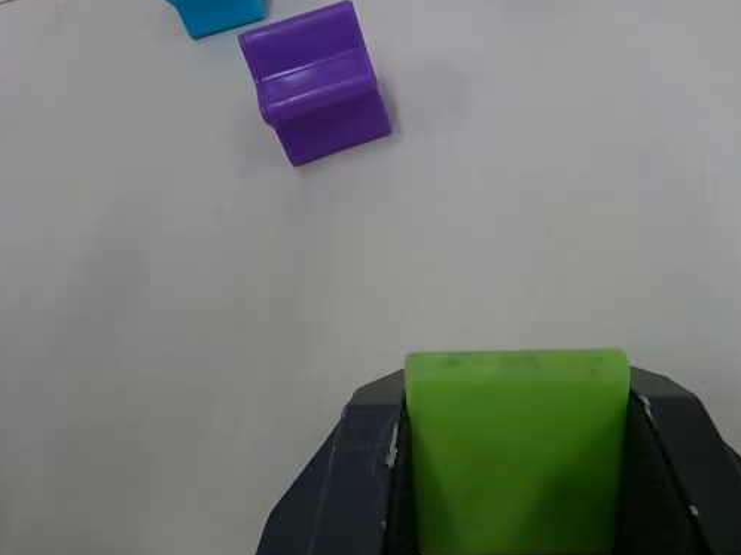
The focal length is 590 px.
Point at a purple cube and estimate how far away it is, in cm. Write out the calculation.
Location: (310, 66)
Edges: (259, 102), (371, 66)
Apparent size = √((371 - 259)² + (102 - 66)²) = 118 px
Real size ≈ 3.0 cm
Depth = focal length · real size / apparent size = 590 · 3.0 / 118 = 15.0 cm
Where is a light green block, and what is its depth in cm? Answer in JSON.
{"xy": [515, 430], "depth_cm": 7.7}
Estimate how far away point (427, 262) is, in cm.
12.4
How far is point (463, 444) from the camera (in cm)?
7.8
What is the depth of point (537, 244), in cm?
12.1
